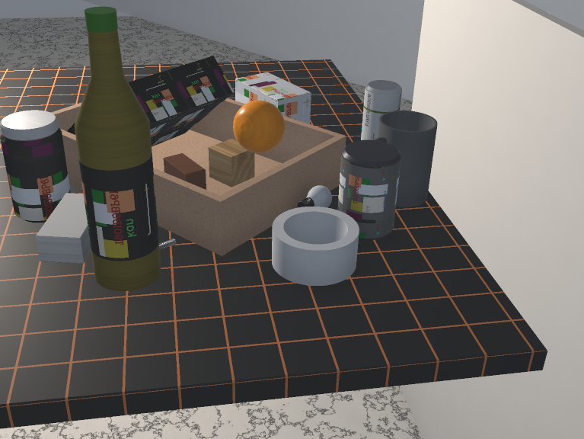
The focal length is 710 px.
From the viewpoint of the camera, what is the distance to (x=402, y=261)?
0.864 metres

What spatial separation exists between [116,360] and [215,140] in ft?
1.758

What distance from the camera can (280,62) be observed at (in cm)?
153.6

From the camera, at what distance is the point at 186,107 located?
100.4 centimetres

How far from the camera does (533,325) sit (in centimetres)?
117.0

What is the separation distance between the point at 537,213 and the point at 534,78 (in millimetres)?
214

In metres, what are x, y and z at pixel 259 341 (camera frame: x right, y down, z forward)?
(-0.033, 0.125, 0.724)

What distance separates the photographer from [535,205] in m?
1.137

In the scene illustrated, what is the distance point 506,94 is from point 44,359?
2.859 feet

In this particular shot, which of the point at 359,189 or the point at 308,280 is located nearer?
the point at 308,280

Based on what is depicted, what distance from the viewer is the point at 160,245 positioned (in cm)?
86.3

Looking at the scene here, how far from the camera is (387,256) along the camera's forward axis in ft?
2.860

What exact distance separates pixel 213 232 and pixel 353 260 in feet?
0.564

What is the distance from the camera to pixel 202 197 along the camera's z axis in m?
0.842

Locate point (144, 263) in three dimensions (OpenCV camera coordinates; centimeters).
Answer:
(-16.4, 4.9, 78.8)

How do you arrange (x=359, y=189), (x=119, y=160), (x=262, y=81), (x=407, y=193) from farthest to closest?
(x=262, y=81), (x=407, y=193), (x=359, y=189), (x=119, y=160)

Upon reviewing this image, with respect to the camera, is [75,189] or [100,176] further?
[75,189]
